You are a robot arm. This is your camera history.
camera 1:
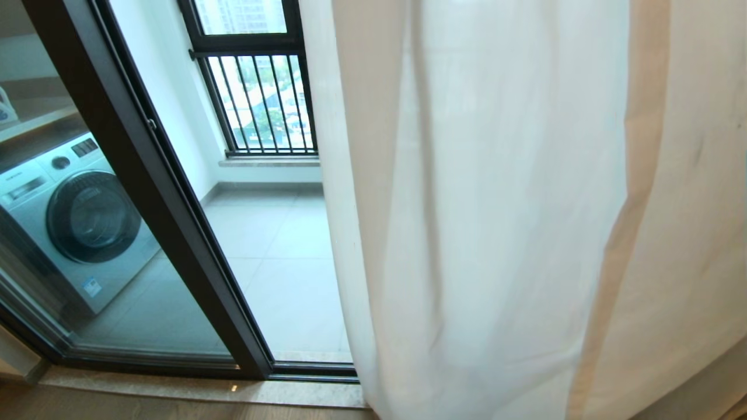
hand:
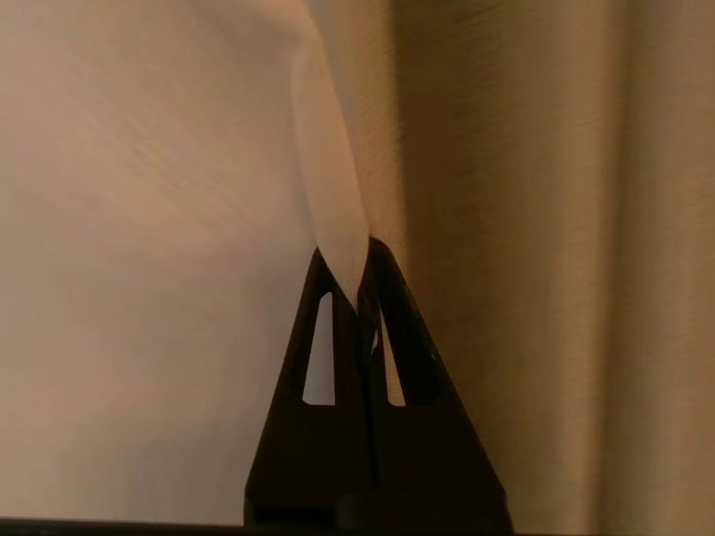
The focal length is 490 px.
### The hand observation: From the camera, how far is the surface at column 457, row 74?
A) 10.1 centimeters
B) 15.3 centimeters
B

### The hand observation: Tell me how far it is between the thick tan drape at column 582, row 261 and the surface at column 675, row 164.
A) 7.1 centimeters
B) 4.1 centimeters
B

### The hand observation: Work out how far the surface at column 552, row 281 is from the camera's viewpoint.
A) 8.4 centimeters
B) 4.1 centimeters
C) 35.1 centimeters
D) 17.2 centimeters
D

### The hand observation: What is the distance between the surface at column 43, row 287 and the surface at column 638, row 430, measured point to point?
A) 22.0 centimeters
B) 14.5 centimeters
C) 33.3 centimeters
A

